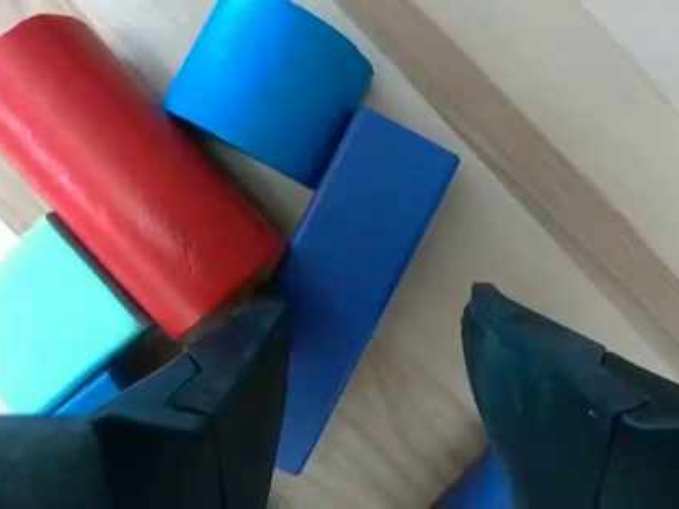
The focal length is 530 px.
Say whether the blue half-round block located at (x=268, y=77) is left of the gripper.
yes
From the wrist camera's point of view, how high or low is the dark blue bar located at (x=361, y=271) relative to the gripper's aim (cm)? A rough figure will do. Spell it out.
one centimetre up
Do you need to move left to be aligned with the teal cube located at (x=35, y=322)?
yes
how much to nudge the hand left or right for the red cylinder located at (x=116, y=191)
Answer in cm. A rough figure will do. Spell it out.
five centimetres left
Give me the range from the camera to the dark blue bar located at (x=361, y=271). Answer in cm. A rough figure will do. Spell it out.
ten centimetres
